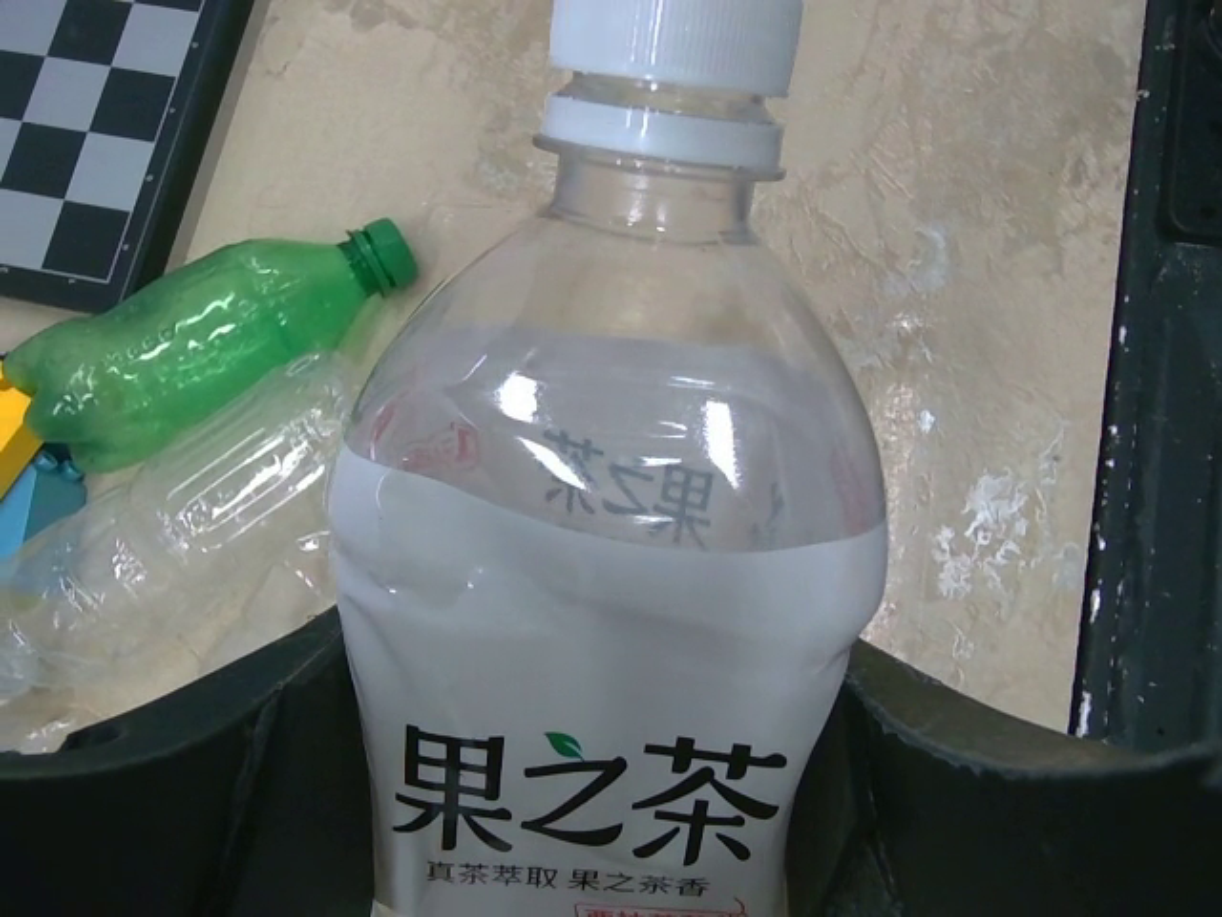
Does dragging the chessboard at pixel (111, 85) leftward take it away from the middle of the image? Yes.
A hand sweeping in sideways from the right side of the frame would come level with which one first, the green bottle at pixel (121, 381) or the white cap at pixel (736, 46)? The white cap.
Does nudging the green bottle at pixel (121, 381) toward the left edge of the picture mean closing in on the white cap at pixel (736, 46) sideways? No.
